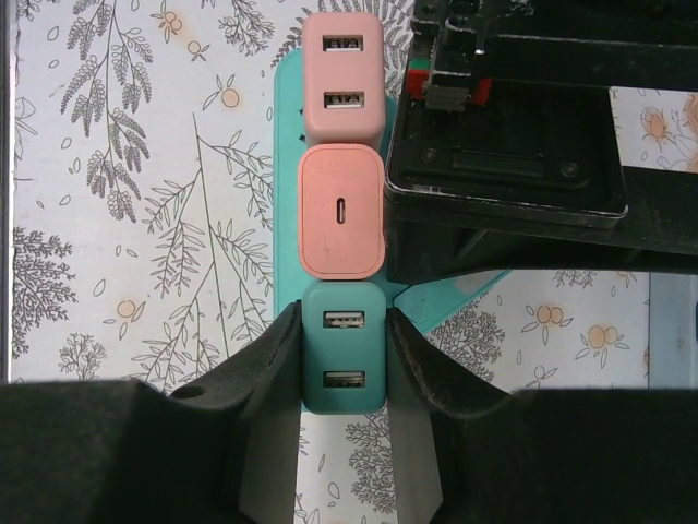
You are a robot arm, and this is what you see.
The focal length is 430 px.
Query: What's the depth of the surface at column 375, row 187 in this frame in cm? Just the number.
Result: 13.4
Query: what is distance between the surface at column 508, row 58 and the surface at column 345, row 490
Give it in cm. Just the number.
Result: 19.7
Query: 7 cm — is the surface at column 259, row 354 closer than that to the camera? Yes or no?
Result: no
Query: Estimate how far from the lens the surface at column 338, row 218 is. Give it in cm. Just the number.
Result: 13.4
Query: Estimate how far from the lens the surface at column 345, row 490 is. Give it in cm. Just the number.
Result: 20.7
